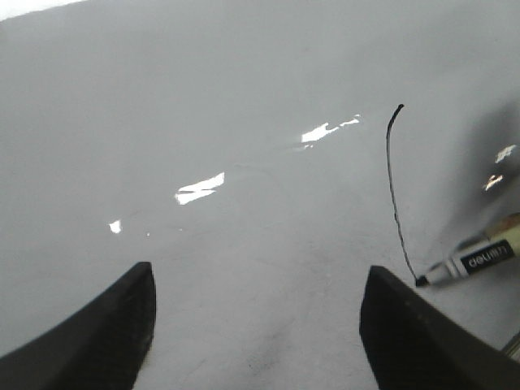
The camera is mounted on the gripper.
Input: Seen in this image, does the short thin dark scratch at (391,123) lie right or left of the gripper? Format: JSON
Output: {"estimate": "right"}
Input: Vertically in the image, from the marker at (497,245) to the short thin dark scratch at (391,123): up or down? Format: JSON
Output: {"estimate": "up"}
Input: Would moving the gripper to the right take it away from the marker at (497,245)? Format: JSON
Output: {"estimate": false}
